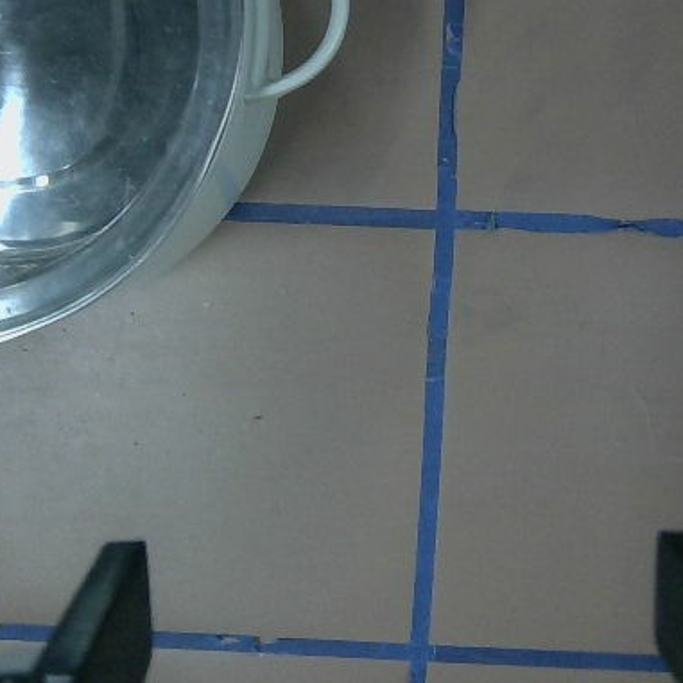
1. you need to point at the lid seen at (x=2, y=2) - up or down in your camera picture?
up
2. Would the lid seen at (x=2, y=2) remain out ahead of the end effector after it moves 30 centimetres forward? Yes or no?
No.
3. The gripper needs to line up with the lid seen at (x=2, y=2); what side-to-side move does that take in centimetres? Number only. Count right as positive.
-16.5
